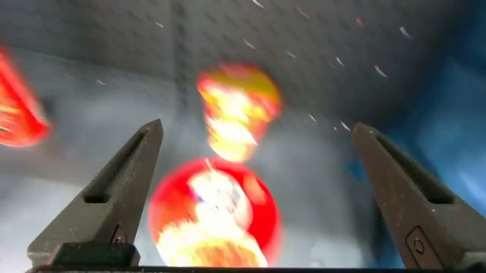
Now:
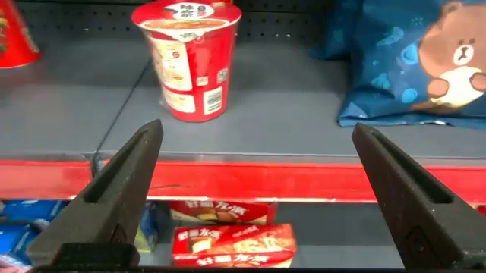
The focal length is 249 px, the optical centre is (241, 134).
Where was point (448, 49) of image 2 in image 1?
out of view
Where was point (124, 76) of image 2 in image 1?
hidden
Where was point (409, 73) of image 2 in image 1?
out of view
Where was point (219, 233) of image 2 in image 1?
out of view
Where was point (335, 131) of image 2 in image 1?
out of view
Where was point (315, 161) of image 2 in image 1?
out of view
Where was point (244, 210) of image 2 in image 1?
out of view
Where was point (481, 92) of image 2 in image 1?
out of view
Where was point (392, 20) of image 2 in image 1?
hidden
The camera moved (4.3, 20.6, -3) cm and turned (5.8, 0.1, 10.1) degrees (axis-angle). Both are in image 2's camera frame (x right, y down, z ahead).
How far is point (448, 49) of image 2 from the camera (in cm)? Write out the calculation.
Same point in image 1: out of view, so can't triangulate
Depth by eye ≈ 22.9 cm
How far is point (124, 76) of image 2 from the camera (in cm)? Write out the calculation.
Same point in image 1: hidden, so can't triangulate
Depth by eye ≈ 33.9 cm
